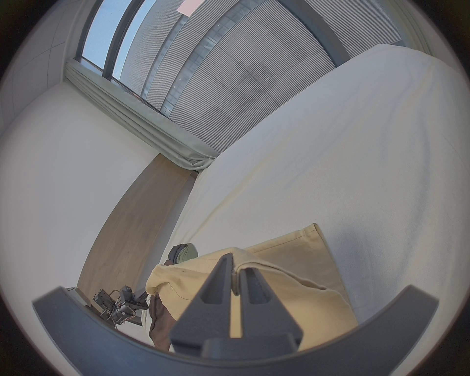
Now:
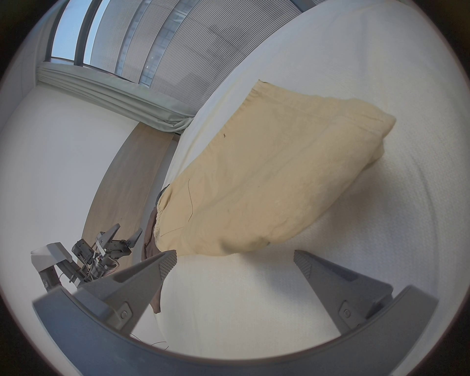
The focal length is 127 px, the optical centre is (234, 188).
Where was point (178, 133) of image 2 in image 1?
[196, 170]
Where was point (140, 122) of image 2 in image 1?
[160, 153]
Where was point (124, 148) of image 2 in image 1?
[141, 179]
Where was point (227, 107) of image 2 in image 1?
[258, 196]
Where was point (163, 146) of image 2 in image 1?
[179, 182]
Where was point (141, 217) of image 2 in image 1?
[148, 253]
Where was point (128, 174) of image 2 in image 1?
[141, 208]
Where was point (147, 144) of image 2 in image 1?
[164, 178]
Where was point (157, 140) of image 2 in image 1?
[175, 176]
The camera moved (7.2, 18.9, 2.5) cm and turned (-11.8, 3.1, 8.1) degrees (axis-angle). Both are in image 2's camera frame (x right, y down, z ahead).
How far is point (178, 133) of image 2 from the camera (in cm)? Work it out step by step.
In image 1: (196, 170)
Lens distortion: too large to triangulate
Depth by eye ≈ 118.2 cm
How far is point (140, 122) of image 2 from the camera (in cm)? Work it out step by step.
In image 1: (160, 153)
Lens distortion: too large to triangulate
Depth by eye ≈ 99.0 cm
